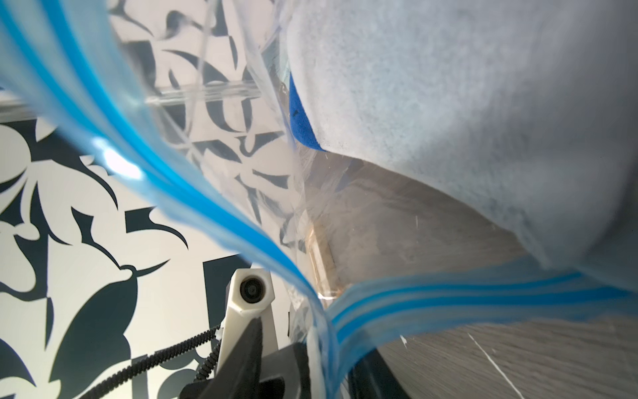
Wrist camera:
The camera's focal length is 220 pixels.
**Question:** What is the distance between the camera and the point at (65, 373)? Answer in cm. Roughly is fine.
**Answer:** approx. 48 centimeters

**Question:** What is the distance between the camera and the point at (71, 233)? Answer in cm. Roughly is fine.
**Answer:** approx. 55 centimeters

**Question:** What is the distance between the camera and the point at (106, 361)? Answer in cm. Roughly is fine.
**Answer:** approx. 50 centimeters

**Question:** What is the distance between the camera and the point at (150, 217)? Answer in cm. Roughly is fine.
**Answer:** approx. 59 centimeters

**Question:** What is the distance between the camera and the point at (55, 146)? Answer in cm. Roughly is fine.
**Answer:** approx. 59 centimeters

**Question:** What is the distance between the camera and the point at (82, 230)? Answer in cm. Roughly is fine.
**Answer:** approx. 56 centimeters

